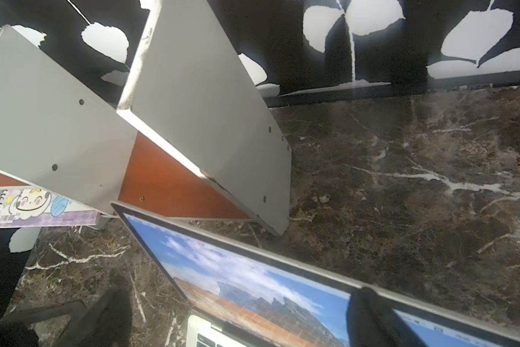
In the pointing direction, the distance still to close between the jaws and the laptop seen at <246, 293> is 98 millimeters.
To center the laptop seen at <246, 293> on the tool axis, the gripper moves 8 millimeters right and 128 millimeters down.
